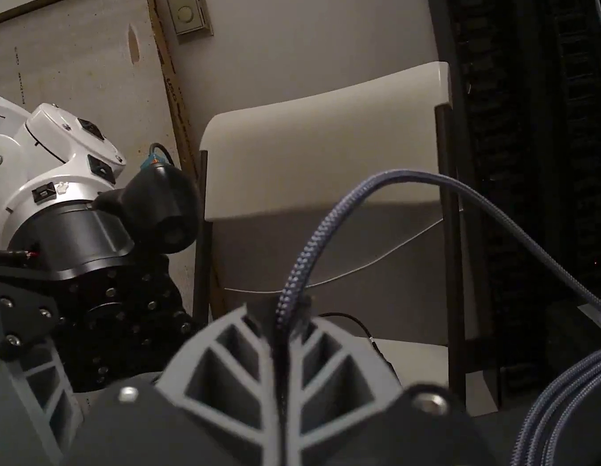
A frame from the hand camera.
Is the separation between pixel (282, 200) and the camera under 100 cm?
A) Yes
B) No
A

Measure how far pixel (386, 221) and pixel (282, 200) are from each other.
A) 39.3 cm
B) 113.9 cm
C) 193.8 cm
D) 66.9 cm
A

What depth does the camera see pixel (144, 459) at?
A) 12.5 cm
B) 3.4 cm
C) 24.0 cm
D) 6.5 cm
D

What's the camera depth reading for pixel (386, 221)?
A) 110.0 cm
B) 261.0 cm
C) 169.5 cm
A

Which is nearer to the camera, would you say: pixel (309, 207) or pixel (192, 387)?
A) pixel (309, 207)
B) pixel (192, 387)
B

